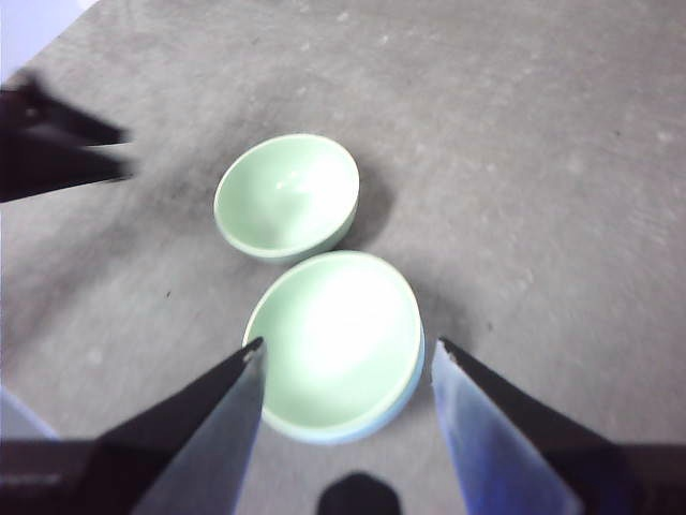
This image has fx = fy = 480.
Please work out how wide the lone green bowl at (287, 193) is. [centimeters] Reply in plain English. The lone green bowl at (287, 193) is roughly 13.9 centimeters across.
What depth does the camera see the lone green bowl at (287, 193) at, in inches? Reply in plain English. The lone green bowl at (287, 193) is at a depth of 19.6 inches.
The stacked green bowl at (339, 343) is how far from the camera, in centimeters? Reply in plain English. The z-distance from the camera to the stacked green bowl at (339, 343) is 39.1 centimeters.
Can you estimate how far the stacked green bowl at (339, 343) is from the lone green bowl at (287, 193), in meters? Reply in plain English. The vector from the lone green bowl at (287, 193) to the stacked green bowl at (339, 343) has a length of 0.181 meters.
